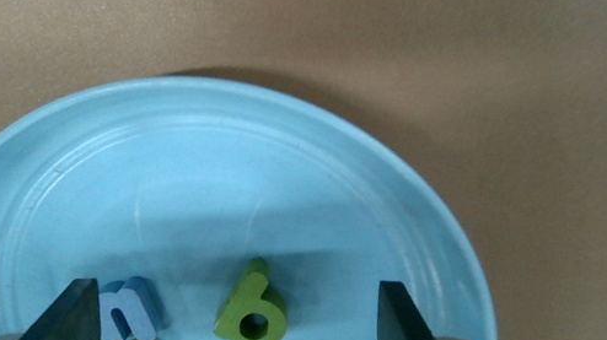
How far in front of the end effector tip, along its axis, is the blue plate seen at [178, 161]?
8 mm.
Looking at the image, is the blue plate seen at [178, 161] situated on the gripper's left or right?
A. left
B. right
A
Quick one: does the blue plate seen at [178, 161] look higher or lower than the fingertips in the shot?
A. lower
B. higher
B
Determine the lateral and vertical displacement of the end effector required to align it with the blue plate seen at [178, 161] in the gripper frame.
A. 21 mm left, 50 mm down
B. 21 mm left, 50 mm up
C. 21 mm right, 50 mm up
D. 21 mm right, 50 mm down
B
